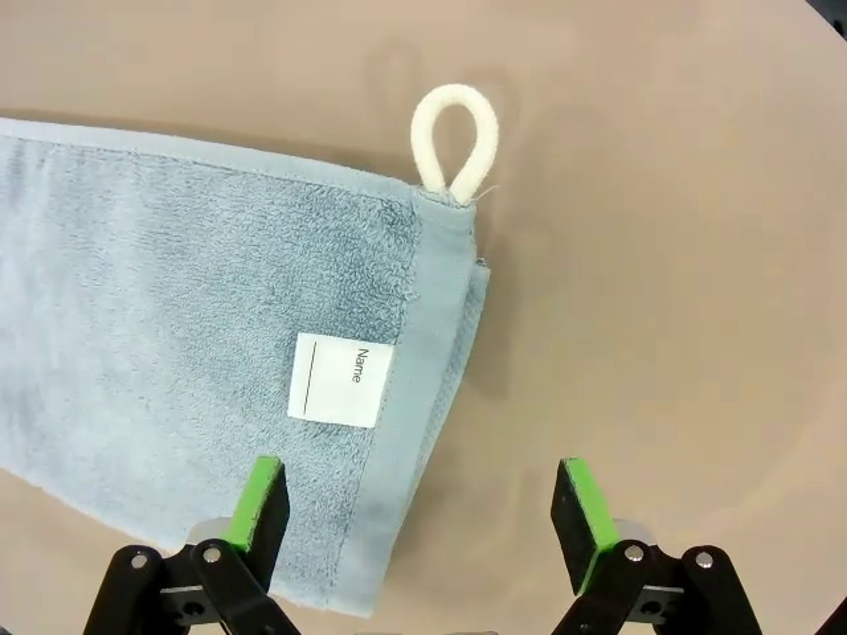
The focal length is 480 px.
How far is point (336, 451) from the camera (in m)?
0.175
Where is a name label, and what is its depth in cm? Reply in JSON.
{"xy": [340, 381], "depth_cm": 16.7}
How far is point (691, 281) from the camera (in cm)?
16.1
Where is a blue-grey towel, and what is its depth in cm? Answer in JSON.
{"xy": [174, 303], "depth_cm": 15.7}
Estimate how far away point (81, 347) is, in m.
0.162
